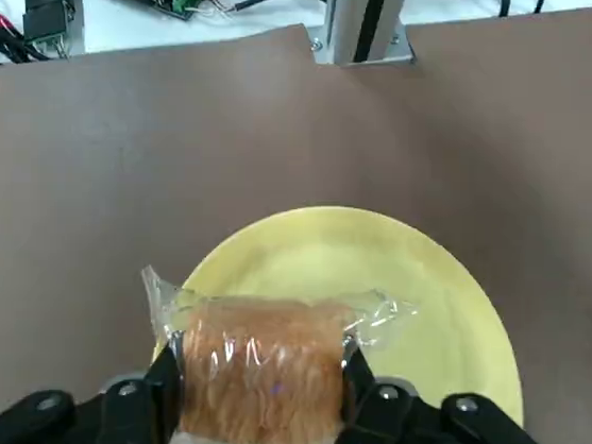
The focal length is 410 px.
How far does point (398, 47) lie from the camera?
11.97 inches

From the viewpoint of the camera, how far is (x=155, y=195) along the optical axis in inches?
10.25

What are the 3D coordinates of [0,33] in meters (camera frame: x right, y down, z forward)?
(-0.220, -0.140, 0.298)

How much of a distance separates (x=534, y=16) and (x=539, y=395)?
28.4cm

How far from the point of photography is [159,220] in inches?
10.02

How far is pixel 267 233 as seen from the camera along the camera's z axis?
0.24m

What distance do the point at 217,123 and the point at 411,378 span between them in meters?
0.20

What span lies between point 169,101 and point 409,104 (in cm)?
16.9

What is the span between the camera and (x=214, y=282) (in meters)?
0.23

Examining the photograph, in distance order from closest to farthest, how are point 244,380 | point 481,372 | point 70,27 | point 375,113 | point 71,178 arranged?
point 244,380
point 481,372
point 71,178
point 375,113
point 70,27

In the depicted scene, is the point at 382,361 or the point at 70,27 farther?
the point at 70,27

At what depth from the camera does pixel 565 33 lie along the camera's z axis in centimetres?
32.2

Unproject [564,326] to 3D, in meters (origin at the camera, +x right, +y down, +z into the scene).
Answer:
(0.155, 0.061, 0.240)

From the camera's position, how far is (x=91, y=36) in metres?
0.32

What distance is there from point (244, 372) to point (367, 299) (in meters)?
0.10

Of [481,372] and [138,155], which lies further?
[138,155]

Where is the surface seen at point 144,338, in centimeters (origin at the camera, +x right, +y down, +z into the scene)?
(-8.5, 6.5, 22.9)

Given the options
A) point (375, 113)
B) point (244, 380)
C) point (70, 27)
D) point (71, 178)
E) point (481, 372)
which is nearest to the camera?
point (244, 380)

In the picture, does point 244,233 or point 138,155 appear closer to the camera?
point 244,233

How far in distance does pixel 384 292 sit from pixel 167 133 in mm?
175

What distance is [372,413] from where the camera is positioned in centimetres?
9.6

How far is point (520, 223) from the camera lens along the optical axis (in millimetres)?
262

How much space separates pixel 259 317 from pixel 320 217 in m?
0.10
